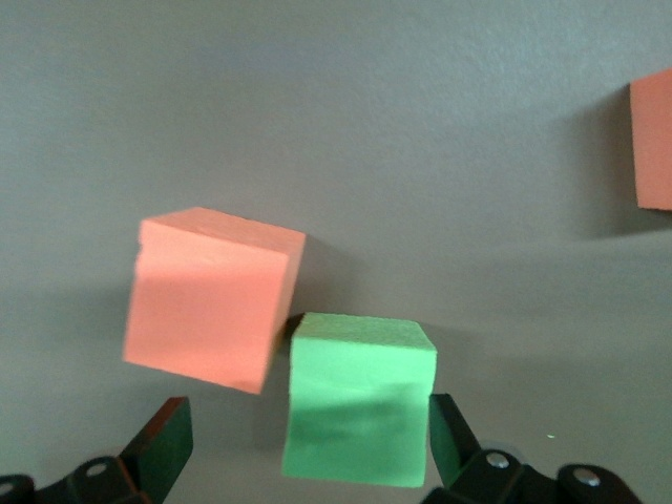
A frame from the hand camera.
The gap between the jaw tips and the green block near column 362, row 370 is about 24 millimetres.
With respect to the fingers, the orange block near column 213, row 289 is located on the left.
